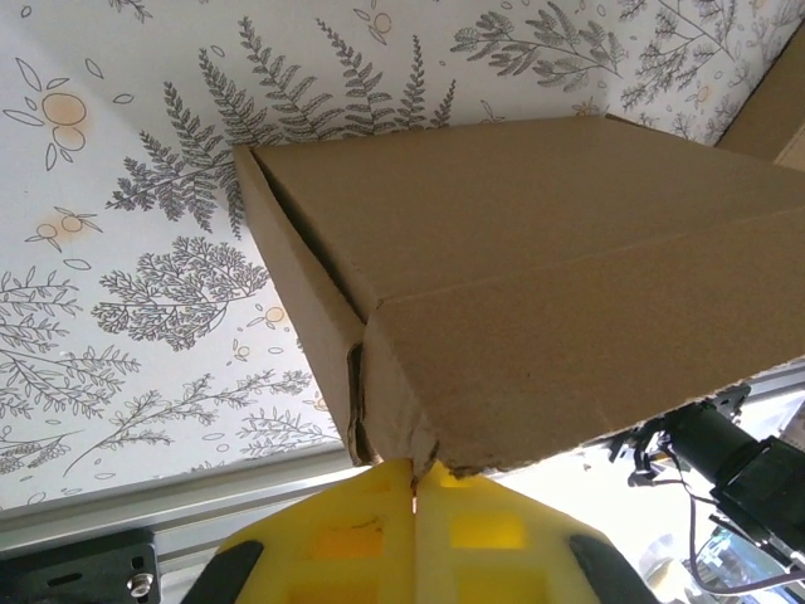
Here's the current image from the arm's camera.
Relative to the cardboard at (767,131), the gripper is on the left.
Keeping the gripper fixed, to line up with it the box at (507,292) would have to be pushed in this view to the left.
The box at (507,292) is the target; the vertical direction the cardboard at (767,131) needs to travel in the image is down.
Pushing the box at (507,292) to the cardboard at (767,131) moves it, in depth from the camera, farther
